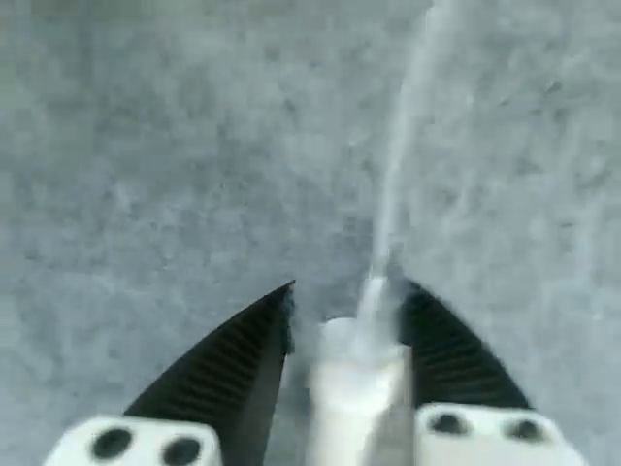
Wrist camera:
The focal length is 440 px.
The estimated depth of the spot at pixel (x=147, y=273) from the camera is 0.121 m.
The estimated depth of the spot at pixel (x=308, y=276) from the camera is 0.114 m.
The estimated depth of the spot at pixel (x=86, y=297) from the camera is 0.125 m.
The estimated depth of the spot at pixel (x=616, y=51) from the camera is 0.094 m.
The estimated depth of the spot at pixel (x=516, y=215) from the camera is 0.104 m.
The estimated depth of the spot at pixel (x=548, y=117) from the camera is 0.099 m.
